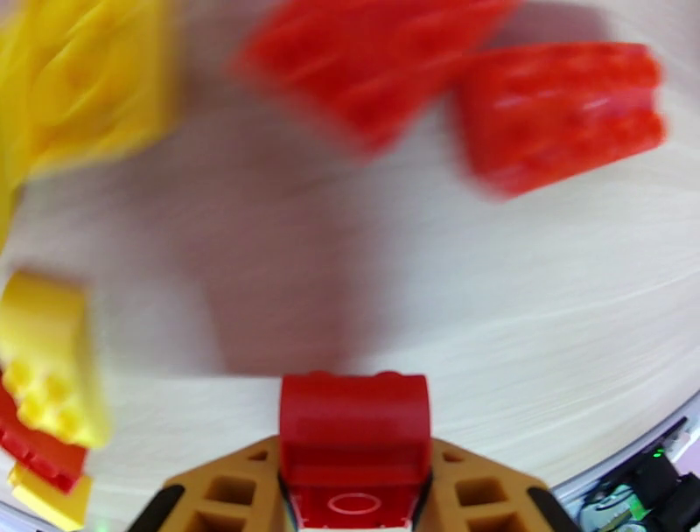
Operator: From fingertips to the red lego at (x=548, y=113), what's the distance? Use centimetres.
Robot: 9.4
